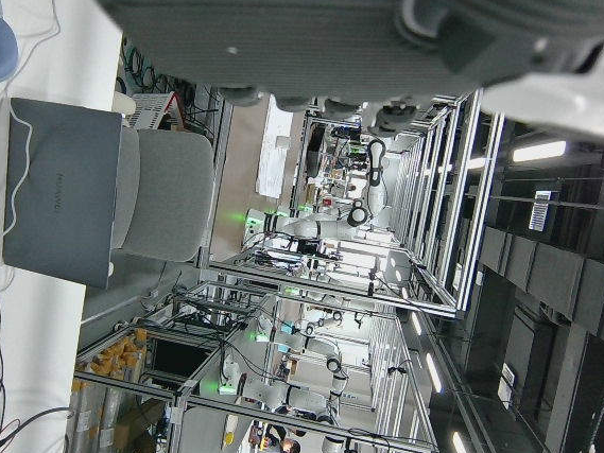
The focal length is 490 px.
Operator: the palm located at (x=358, y=18) further than 6.7 cm from cam
Yes or no?
Robot: yes
Operator: Where along the depth axis is the point at (x=54, y=427), counting from the camera? Tell me briefly.
Robot: Approximately 107.1 cm.
Operator: Pick the nearer of the point at (x=18, y=53) and the point at (x=456, y=10). Tell me briefly.
Robot: Should be the point at (x=456, y=10).
